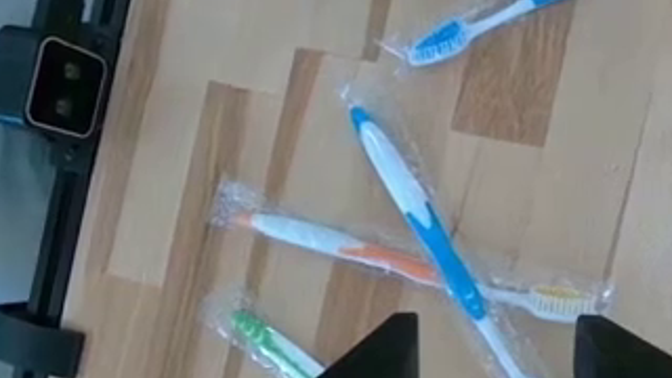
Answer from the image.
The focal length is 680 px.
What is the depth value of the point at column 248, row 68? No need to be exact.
367 mm
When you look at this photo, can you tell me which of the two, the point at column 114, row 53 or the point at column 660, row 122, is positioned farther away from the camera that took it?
the point at column 114, row 53
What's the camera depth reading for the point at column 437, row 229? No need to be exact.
320 mm
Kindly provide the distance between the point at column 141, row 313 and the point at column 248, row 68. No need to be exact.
141 mm
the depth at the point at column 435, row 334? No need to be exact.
326 mm
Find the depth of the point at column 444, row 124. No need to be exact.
335 mm
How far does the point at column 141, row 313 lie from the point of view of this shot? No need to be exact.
373 mm
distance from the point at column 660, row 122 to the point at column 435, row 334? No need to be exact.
147 mm
